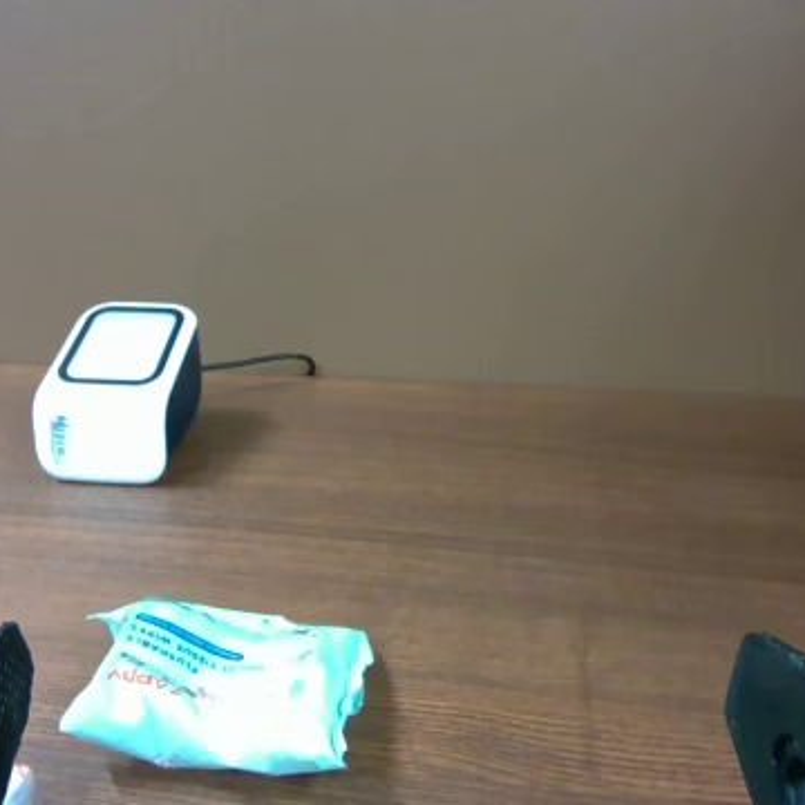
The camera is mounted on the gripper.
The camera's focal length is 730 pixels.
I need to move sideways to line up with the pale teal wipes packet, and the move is 6.3 cm to the left.
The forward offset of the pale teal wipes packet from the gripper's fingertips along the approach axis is 14.1 cm.
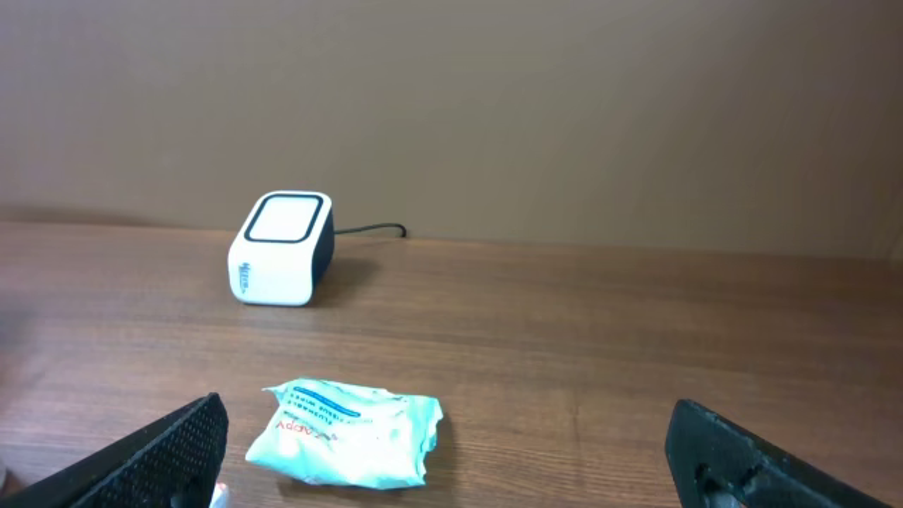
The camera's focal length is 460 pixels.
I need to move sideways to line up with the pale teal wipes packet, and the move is 6.3 cm to the left.
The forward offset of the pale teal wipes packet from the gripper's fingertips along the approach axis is 14.1 cm.
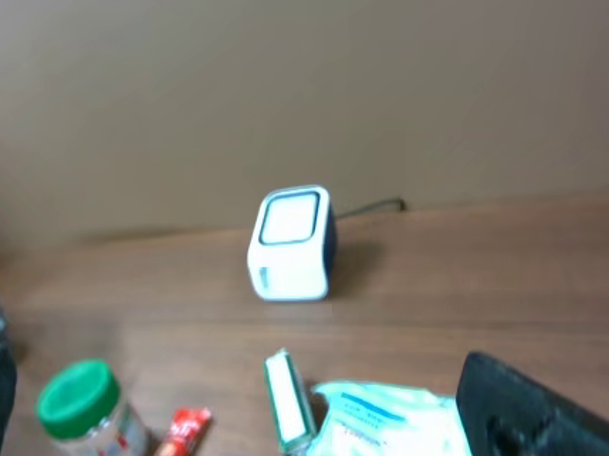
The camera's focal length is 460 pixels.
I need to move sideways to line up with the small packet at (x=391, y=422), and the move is 10.4 cm to the right.
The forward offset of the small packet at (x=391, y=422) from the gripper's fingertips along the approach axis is 15.1 cm.
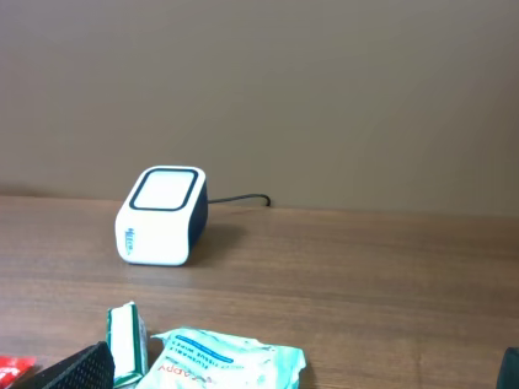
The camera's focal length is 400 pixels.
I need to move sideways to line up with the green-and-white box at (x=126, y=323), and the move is 15.2 cm to the left.
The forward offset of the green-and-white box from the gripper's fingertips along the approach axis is 19.4 cm.
